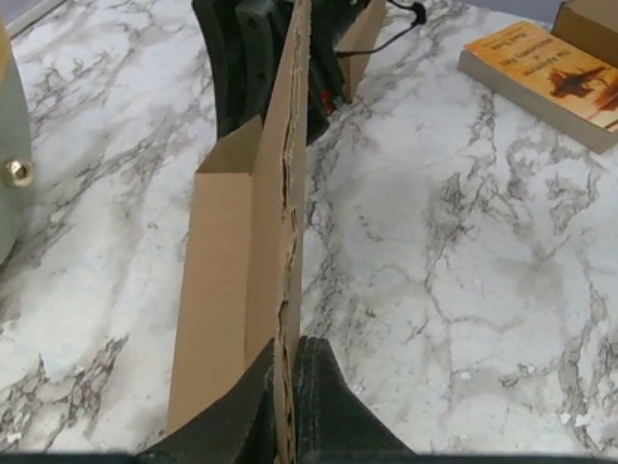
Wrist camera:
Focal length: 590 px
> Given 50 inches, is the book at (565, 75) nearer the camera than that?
Yes.
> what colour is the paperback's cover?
Mostly orange
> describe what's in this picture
A folded piece of brown cardboard stands up close to the camera on a white and grey marbled surface, with a black device behind it and a paperback at the upper right.
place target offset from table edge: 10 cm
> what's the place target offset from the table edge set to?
10 cm
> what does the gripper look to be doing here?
Handling a piece of cardboard
